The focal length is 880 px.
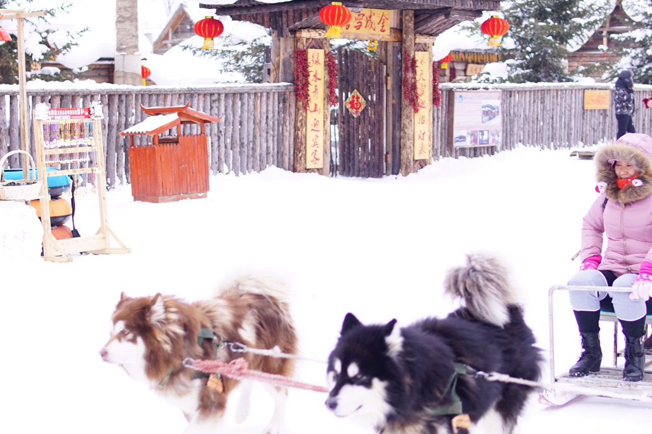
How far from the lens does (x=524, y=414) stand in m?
3.49

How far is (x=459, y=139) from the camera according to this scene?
17532mm

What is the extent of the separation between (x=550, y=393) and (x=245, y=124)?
31.9 feet

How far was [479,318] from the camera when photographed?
343 cm

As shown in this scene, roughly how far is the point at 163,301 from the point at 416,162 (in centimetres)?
1235

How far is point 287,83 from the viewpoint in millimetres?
13946

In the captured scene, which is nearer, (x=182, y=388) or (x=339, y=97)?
(x=182, y=388)

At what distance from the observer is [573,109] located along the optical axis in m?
21.1

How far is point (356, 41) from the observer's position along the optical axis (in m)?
22.1

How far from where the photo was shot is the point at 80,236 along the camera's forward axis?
902 cm

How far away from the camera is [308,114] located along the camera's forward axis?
45.7 ft

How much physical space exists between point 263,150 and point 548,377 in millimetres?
9706

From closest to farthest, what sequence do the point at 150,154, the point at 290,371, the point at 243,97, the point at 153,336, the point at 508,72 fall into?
the point at 153,336, the point at 290,371, the point at 150,154, the point at 243,97, the point at 508,72

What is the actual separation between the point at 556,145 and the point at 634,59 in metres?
7.63

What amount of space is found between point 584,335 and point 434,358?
179 centimetres

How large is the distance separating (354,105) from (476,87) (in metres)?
4.19

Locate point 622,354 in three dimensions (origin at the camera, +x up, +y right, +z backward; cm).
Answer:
(-74, 159, -474)

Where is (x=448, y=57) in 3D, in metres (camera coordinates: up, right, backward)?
(5.56, 4.27, -31.36)

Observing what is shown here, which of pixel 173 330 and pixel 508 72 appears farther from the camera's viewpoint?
pixel 508 72

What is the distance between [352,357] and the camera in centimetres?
288

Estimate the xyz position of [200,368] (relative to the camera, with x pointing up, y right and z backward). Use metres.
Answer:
(-0.60, -0.50, -3.42)

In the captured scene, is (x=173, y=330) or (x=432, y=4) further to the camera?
(x=432, y=4)

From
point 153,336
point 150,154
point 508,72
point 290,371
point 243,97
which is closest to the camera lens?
point 153,336
